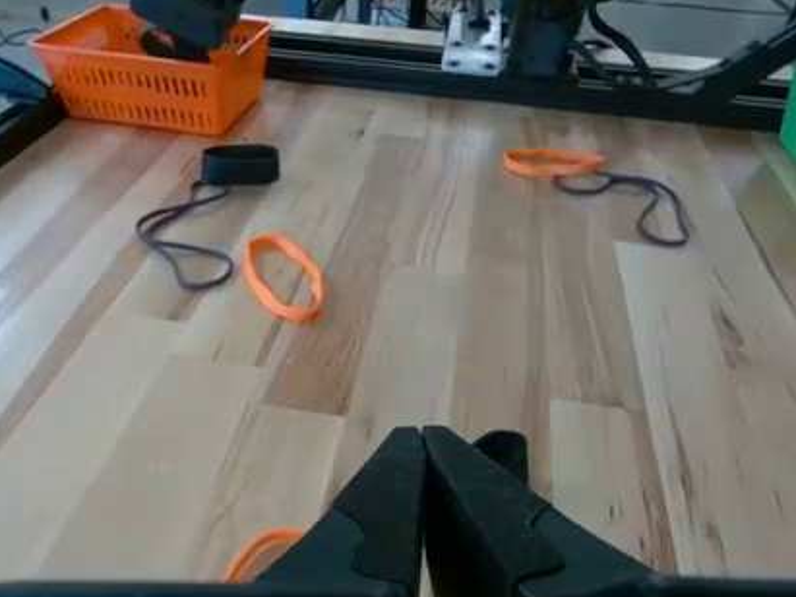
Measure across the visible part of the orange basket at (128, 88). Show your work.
Real size ≈ 16.1 cm
Edge pixels: (40, 59), (262, 79)
Size in pixels = sqrt((262 - 40)^2 + (79 - 59)^2) = 223 px
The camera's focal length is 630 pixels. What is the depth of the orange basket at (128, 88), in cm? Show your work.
Distance from the camera = focal length * real size / size in pixels = 630 * 16.1 / 223 = 45.5 cm
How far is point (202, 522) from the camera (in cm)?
23.2
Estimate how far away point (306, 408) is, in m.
0.28
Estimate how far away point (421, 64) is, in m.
0.55
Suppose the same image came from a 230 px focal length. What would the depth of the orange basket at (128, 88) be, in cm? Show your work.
Distance from the camera = focal length * real size / size in pixels = 230 * 16.1 / 223 = 16.6 cm
